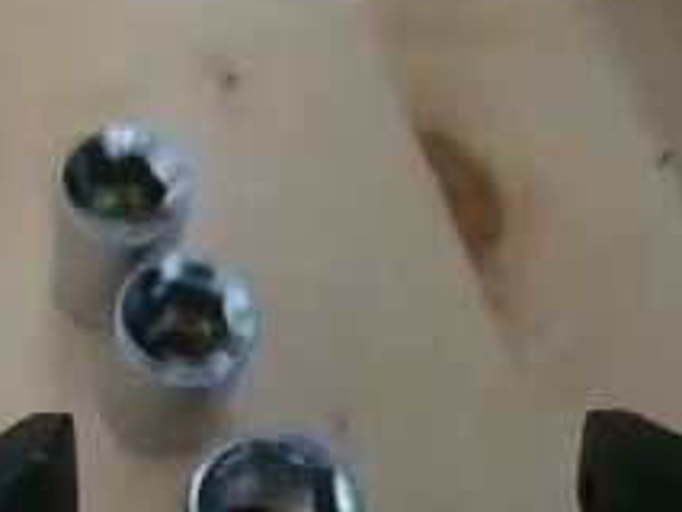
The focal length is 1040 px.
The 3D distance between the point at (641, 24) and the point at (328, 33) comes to 6.3 cm.
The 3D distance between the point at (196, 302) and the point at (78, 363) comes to 2.8 cm.
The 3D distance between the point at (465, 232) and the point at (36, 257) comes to 6.8 cm.
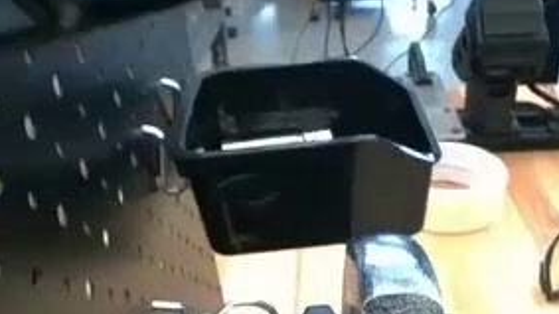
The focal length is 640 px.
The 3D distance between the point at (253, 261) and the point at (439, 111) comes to 31.9 cm.
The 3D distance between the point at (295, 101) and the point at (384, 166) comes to 9.2 cm.
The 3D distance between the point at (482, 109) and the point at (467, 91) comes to 2.8 cm.
